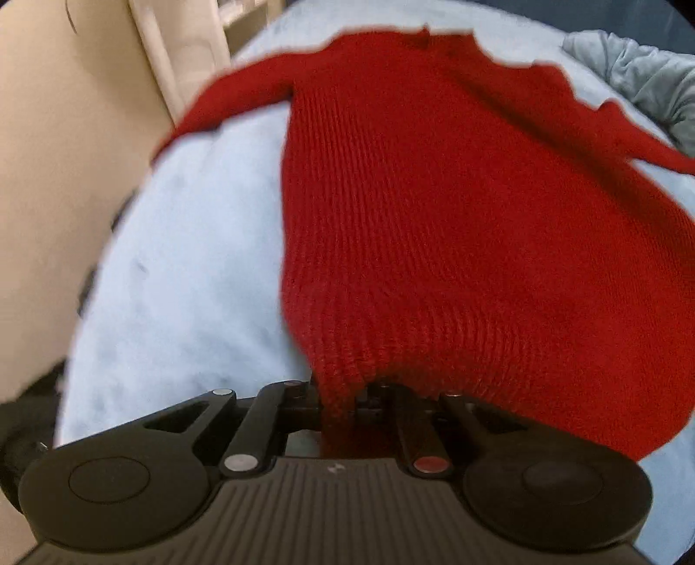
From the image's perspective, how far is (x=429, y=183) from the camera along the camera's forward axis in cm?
23.7

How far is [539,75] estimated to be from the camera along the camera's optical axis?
0.324m

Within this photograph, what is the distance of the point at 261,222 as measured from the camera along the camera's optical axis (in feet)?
0.766

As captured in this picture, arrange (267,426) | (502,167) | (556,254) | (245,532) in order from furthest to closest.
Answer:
(502,167) → (556,254) → (267,426) → (245,532)

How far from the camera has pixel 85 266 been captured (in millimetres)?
594

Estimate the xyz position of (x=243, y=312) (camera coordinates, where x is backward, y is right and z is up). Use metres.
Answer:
(-0.195, -0.059, -0.014)

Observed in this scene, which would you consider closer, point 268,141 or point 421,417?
point 421,417

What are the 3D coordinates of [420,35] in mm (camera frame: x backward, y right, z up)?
(-394, 134, 417)

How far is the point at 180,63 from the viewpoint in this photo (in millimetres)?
684

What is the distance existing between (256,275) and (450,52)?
0.435 meters

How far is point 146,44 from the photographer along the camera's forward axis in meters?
0.509

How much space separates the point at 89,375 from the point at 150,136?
2.864 feet

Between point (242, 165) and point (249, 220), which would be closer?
point (249, 220)

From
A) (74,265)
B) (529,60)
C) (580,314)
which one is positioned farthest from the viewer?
(74,265)

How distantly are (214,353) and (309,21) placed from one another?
78.2 cm

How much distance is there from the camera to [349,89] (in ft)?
0.962

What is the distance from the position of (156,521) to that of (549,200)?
0.328 metres

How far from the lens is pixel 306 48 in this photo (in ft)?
1.451

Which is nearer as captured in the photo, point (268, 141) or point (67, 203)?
point (268, 141)

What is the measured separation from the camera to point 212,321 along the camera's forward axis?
0.630ft

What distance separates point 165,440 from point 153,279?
0.608 feet

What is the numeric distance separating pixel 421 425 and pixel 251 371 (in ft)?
0.396

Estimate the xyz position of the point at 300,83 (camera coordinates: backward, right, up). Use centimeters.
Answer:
(-30.8, -4.2, 23.2)
